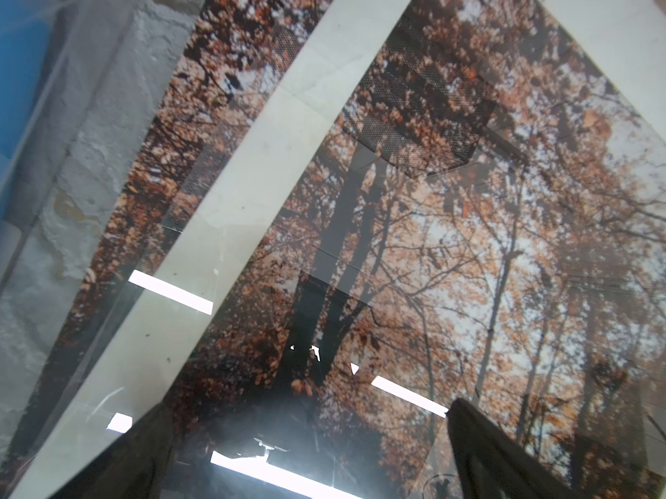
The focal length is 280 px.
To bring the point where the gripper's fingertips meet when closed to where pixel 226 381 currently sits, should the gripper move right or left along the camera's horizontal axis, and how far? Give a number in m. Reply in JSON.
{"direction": "left", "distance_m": 0.032}

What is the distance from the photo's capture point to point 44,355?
88mm

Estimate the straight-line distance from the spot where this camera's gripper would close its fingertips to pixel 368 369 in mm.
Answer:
36

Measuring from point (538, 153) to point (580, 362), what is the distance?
3.93 inches

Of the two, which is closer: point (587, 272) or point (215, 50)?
point (215, 50)

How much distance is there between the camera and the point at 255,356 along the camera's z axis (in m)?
0.106

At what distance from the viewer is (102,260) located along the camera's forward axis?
9.1 centimetres

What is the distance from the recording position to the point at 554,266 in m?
0.146

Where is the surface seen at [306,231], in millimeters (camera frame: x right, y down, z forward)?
(-11, -6, 113)

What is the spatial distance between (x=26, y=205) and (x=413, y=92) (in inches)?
5.92

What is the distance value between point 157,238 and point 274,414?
7.7cm

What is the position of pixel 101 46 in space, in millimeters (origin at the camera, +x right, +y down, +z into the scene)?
(-81, -66, 92)

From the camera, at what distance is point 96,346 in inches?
3.58

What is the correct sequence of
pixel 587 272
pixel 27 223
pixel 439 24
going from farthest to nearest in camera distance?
pixel 587 272
pixel 439 24
pixel 27 223

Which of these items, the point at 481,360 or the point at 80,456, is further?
the point at 481,360

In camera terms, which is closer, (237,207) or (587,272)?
(237,207)

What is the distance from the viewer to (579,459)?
0.151 meters

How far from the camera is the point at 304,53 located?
0.111 metres

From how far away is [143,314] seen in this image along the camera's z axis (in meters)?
0.096

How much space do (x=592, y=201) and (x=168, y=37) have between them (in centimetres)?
20.4

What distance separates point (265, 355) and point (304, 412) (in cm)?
2.8

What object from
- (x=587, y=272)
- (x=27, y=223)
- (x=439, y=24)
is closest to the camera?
(x=27, y=223)

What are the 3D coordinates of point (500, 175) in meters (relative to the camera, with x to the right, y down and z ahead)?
(0.077, -0.032, 0.137)

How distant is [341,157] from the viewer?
11.7 centimetres

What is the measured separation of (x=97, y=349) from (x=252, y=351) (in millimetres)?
53

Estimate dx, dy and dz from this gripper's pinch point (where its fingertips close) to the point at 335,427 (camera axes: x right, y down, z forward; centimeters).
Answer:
(0.9, 1.6, 2.3)

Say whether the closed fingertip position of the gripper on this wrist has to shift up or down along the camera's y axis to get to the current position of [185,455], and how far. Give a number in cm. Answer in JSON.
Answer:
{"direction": "down", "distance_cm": 1.9}
